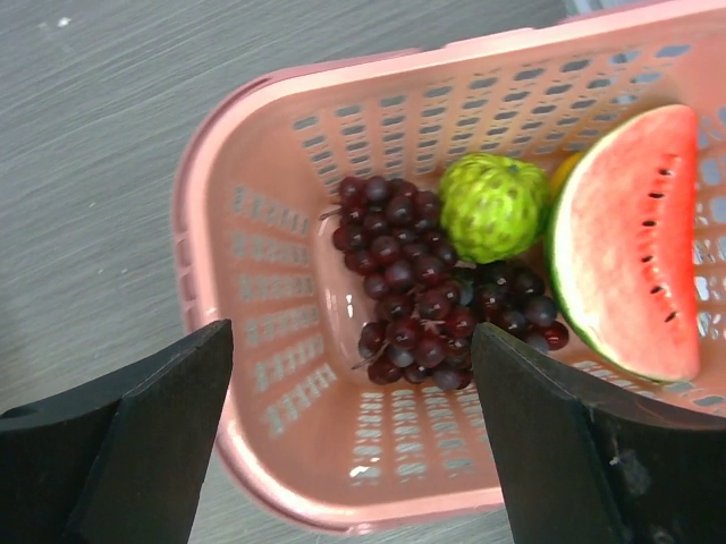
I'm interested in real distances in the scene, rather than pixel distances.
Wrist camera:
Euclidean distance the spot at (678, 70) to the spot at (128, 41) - 40.2 cm
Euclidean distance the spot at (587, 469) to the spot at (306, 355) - 22.3 cm
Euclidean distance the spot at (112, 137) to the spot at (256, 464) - 32.2 cm
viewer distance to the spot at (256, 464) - 18.4 cm
